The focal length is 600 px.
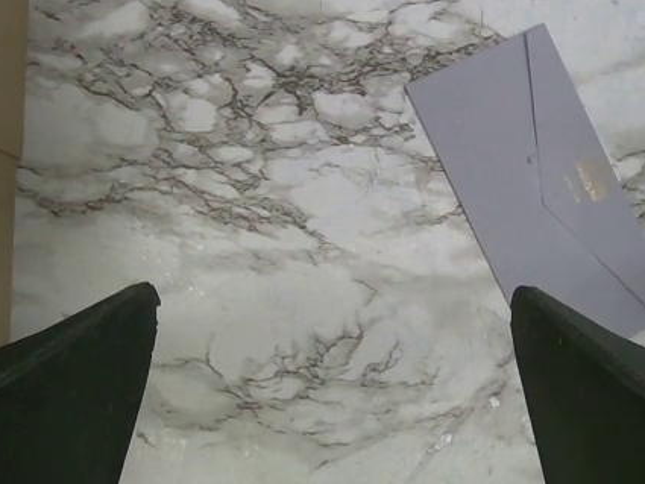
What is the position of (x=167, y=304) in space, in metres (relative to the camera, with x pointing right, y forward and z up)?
(-0.092, 0.363, -0.037)

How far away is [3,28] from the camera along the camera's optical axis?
308 millimetres

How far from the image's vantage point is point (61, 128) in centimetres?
35.8

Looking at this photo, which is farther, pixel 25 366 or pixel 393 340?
pixel 393 340

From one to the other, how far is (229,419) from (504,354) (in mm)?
180

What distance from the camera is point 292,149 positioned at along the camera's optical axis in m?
0.374

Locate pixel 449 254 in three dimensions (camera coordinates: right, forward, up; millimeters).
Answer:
(83, 385, -8)

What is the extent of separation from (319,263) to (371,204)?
0.164 feet

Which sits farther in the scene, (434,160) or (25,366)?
(434,160)

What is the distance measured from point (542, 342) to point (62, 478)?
0.310 feet

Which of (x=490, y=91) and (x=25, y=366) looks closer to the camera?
(x=25, y=366)

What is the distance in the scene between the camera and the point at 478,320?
38.7 cm

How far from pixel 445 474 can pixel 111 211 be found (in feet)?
0.869

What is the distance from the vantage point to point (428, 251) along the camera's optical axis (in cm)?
38.4

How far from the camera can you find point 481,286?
15.25 inches

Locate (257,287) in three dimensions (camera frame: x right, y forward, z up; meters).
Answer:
(-0.040, 0.369, -0.028)

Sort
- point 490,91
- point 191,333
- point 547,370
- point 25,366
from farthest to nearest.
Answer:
point 490,91 → point 191,333 → point 547,370 → point 25,366

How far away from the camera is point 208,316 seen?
1.199ft

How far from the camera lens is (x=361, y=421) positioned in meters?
0.375

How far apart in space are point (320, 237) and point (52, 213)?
6.25 inches

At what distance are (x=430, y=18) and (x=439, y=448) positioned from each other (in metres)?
0.281

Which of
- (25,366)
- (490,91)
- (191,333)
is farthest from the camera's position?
(490,91)

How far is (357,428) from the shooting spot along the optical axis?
375mm
